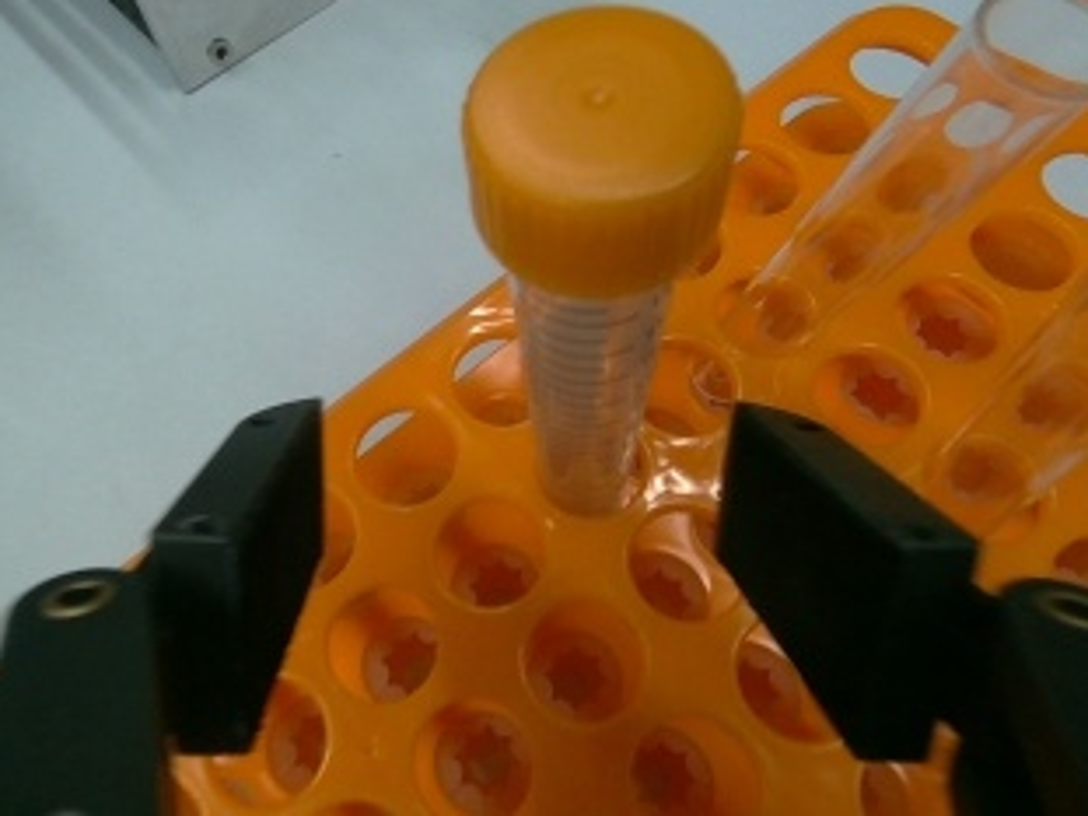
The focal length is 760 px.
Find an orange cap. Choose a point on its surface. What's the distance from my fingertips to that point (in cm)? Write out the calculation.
Where the fingertips would meet: at (507, 440), depth ≈ 11.2 cm
Orange cap: at (603, 96), depth ≈ 5.6 cm
Forward = object depth - fingertip depth = 5.6 - 11.2 = -5.6 cm
Right of the fingertips ≈ 0.3 cm
Down from the fingertips ≈ -2.9 cm
Distance = √(forward² + right² + down²) = √((-5.6)² + 0.3² + (-2.9)²) = 6.3 cm
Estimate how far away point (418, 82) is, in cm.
24.1
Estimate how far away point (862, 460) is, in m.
0.077
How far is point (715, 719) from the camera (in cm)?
11.0
